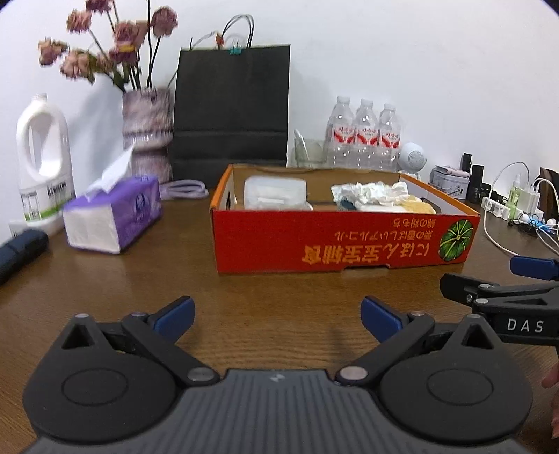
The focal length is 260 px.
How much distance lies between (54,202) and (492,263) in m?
0.71

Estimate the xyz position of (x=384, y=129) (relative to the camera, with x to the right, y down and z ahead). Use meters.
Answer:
(0.274, -0.270, 0.594)

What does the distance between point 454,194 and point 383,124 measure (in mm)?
292

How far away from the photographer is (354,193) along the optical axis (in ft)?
1.11

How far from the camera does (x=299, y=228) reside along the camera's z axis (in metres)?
0.24

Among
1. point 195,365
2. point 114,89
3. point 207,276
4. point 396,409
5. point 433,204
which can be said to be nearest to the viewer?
point 396,409

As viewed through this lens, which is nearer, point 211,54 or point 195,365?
point 195,365

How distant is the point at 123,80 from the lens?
453mm

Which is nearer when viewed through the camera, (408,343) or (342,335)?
(408,343)

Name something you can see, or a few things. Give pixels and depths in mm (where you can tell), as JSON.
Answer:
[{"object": "purple tissue pack", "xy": [112, 220], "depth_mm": 268}, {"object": "white detergent jug", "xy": [44, 164]}, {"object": "red cardboard box", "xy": [328, 244], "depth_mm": 258}, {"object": "clear plastic tub", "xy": [276, 194]}, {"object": "black paper bag", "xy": [232, 112], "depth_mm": 516}]

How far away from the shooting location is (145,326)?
0.270 feet

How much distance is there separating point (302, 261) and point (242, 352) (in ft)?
0.38

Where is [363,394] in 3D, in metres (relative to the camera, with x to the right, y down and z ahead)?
(0.020, 0.037, 0.050)

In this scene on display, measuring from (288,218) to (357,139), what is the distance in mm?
461

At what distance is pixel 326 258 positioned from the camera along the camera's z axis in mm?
266

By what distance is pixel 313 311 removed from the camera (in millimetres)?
222

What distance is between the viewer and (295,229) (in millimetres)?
246

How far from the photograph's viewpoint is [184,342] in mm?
180
